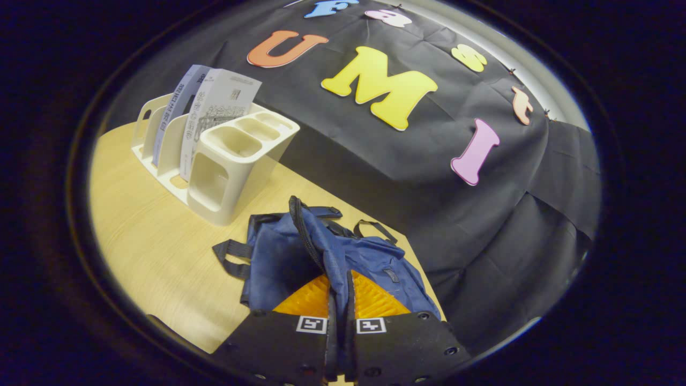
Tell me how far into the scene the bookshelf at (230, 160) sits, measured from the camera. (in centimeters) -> 19.4 cm
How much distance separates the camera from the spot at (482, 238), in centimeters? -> 63.0 cm
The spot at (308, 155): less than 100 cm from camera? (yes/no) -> Yes
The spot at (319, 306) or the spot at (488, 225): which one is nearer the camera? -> The spot at (319, 306)
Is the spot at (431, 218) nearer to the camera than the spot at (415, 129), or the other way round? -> The spot at (415, 129)
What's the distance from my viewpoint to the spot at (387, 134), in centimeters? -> 55.1 cm
